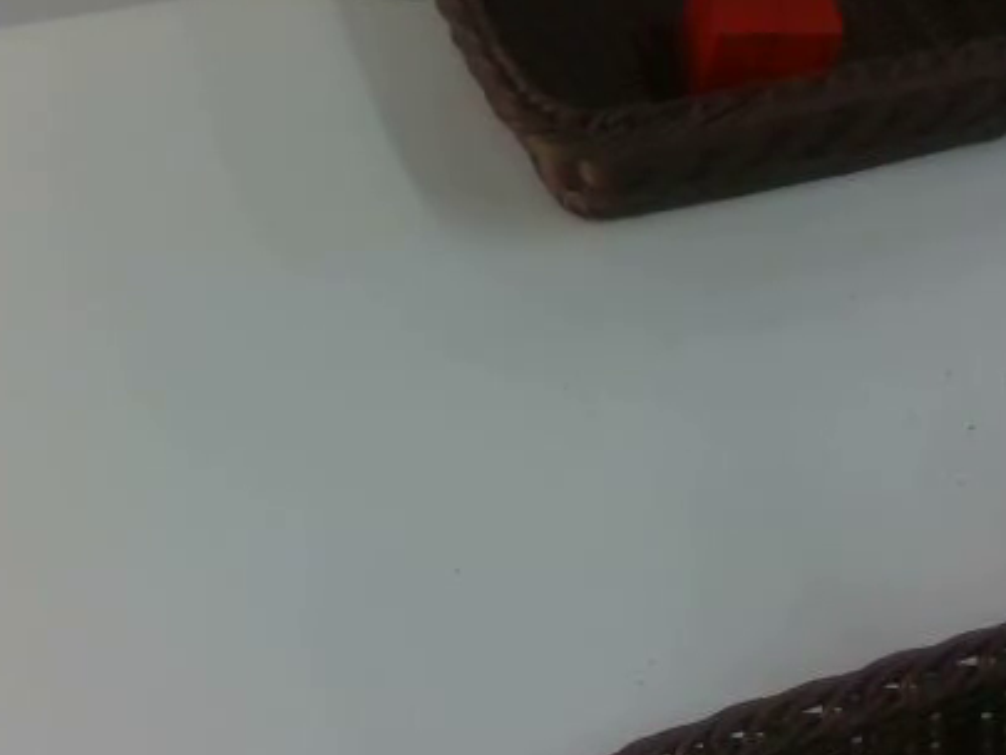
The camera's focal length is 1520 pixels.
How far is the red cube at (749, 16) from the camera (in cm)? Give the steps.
Physical size ≈ 5.8 cm
Edges: (683, 21), (837, 10)
Size in pixels = sqrt((837 - 683)^2 + (21 - 10)^2) = 154 px
Distance from the camera = focal length * physical size / size in pixels = 1520 * 5.8 / 154 = 57.2 cm
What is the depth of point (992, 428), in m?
0.55
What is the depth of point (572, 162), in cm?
57.0
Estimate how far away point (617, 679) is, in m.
0.48
